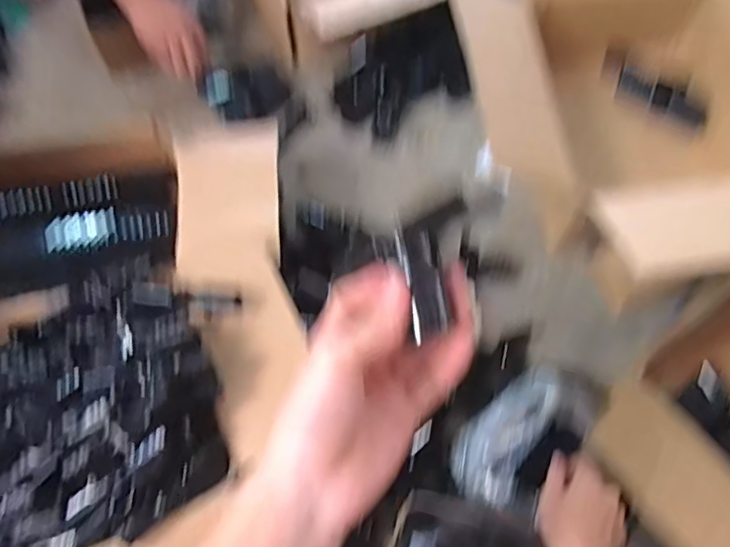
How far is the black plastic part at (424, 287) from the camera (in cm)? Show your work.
Opposite edges: (413, 228), (433, 338)
Actual size: about 6.3 cm
Size in pixels = sqrt((433 - 413)^2 + (338 - 228)^2) = 112 px
Focal length: about 580 px
Depth = focal length * actual size / size in pixels = 580 * 6.3 / 112 = 32.6 cm
